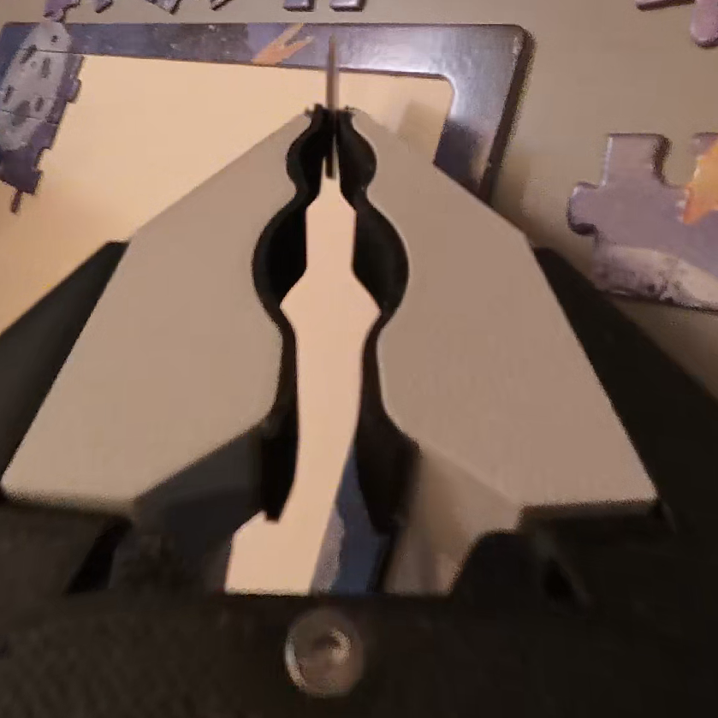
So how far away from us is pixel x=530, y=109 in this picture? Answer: 0.145 meters
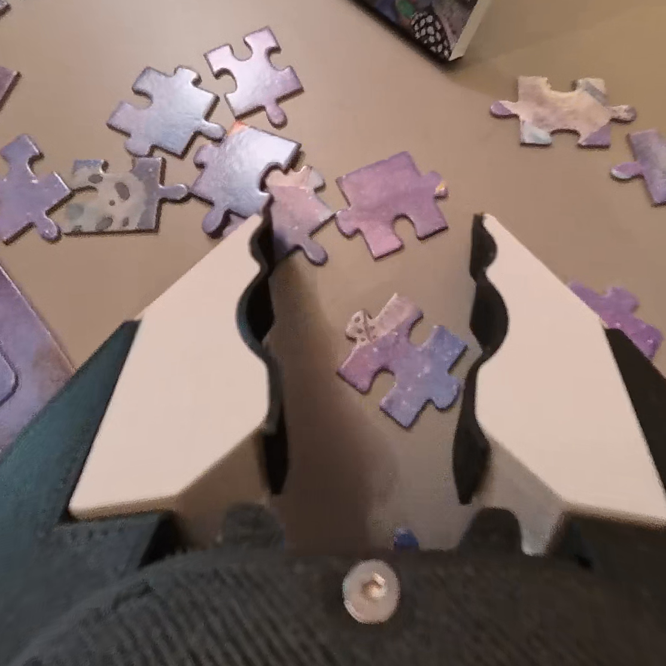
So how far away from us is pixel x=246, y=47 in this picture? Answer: 0.172 meters
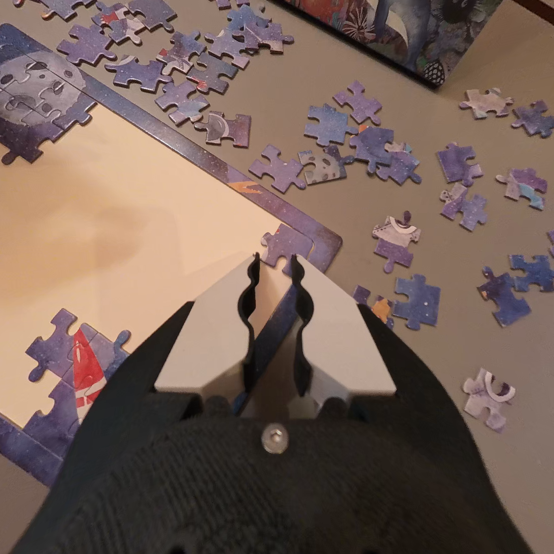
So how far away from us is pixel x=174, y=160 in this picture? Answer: 0.167 meters
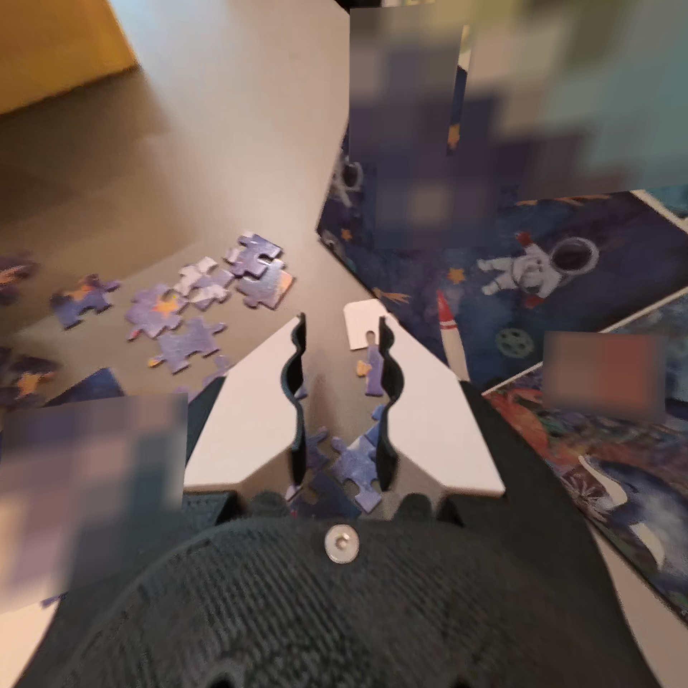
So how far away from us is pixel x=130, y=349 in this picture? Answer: 0.180 meters
